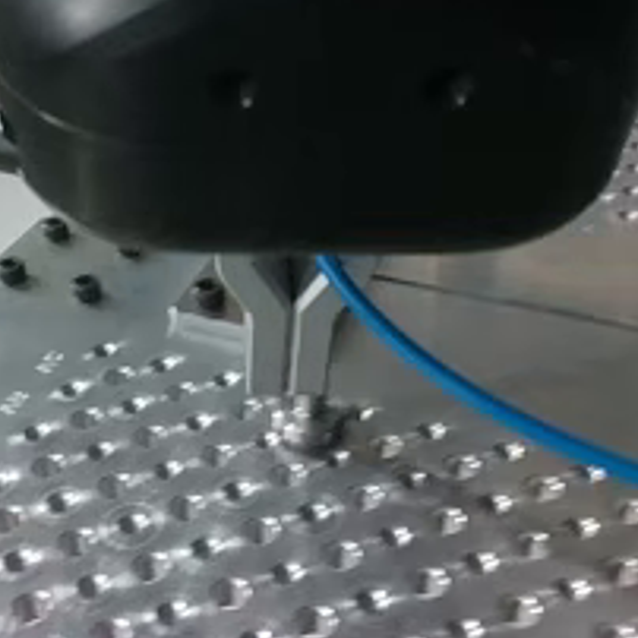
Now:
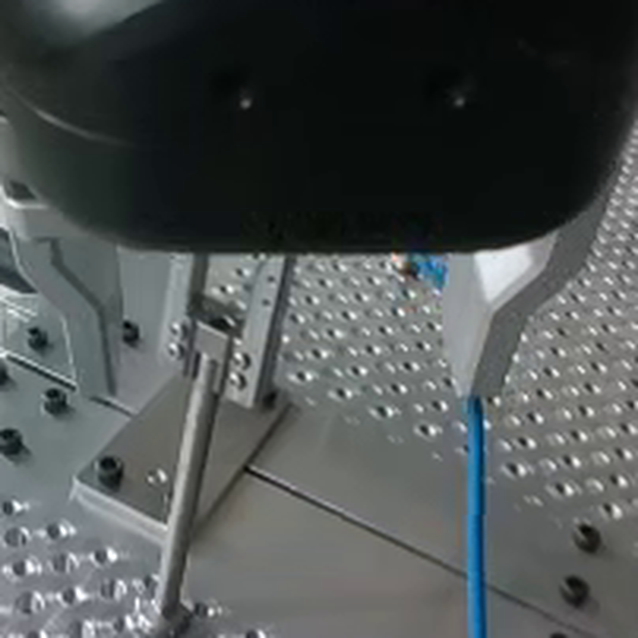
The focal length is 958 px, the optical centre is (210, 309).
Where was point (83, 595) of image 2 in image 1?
[210, 419]
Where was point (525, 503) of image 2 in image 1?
out of view
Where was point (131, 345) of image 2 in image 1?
hidden
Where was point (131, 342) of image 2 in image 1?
hidden
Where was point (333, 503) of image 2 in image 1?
[480, 290]
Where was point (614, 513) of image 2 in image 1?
out of view
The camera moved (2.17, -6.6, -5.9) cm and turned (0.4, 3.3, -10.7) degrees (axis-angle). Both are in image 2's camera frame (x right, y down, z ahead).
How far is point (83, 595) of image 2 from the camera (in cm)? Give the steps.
Match in image 1: (210, 419)
Lens distortion: small
Corrected for the turn = (210, 419) rotated by (-0.4, -3.3, 10.7) degrees = (134, 419)
Parallax in y = 419 - 595 = -176 px
Pixels from centre = 419 - 309 = 110 px
Depth = (focal length * move down - pixels from centre * move ahead) / parallax = (958 * (-6.6) - 110 * (-5.9)) / (-176) = (-6322.8 - (-649)) / (-176) = -5673.8 / (-176) = 32.2 cm
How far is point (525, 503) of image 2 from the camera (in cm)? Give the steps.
Match in image 1: out of view, so can't triangulate
Depth ≈ 39.6 cm
